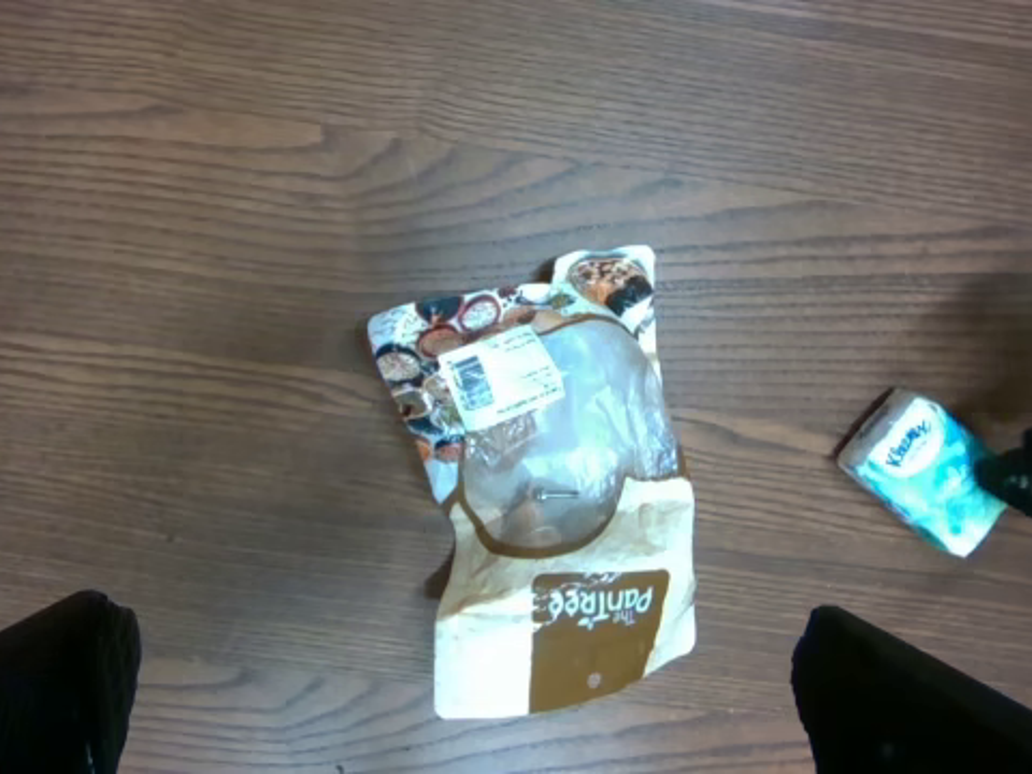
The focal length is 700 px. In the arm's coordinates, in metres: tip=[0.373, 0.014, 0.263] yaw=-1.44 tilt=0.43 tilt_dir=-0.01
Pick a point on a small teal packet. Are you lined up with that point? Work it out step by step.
Small teal packet: at (910, 454)
Going straight down, the gripper lands at: (426, 443)
Offset right in the image ≈ 0.241 m
Offset up in the image ≈ -0.006 m
Image right, in the arm's axes = (cos(yaw), sin(yaw)) = (cos(-1.44), sin(-1.44)) = (0.130, -0.991)
Image up, in the arm's axes = (-sin(yaw), cos(yaw)) = (0.991, 0.130)
Move = offset right * image right + offset up * image up = 0.241 * (0.130, -0.991) + (-0.006) * (0.991, 0.130) = (0.025, -0.240) m
Target = tip + move = (0.373, 0.014) + (0.025, -0.240) = (0.398, -0.226) m
Length of the move = sqrt(0.025^2 + (-0.240)^2) = 0.241 m
Lined up (within 0.02 m)? 0.241 >= 0.02, so no
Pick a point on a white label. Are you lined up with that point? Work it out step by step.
White label: at (504, 377)
Going straight down, the gripper lands at: (426, 443)
Offset right in the image ≈ 0.034 m
Offset up in the image ≈ 0.031 m
Image right, in the arm's axes = (cos(yaw), sin(yaw)) = (cos(-1.44), sin(-1.44)) = (0.130, -0.991)
Image up, in the arm's axes = (-sin(yaw), cos(yaw)) = (0.991, 0.130)
Move = offset right * image right + offset up * image up = 0.034 * (0.130, -0.991) + 0.031 * (0.991, 0.130) = (0.035, -0.030) m
Target = tip + move = (0.373, 0.014) + (0.035, -0.030) = (0.408, -0.016) m
Length of the move = sqrt(0.035^2 + (-0.030)^2) = 0.046 m
Lined up (within 0.02 m)? 0.046 >= 0.02, so no
